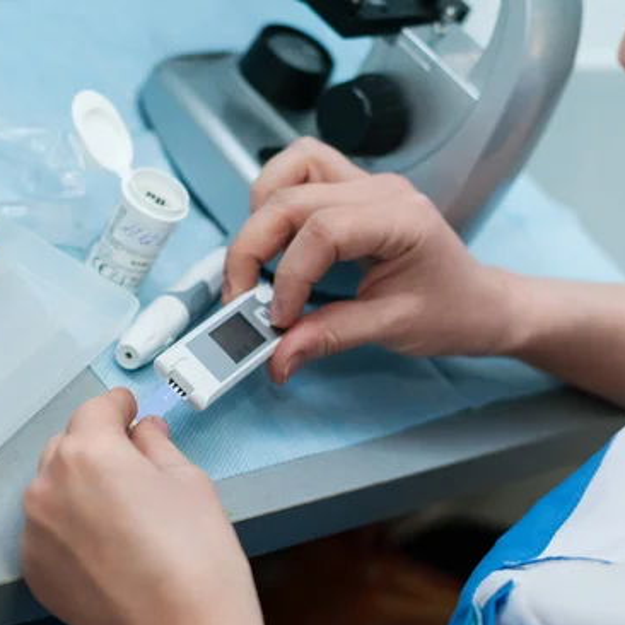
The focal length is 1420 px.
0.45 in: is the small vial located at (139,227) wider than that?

Yep

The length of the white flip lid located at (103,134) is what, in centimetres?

4.6 cm

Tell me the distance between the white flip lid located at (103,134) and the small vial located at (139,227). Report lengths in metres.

0.061 m

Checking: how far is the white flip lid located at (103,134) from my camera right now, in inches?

25.9 in

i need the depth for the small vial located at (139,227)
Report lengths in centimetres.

62.3 cm

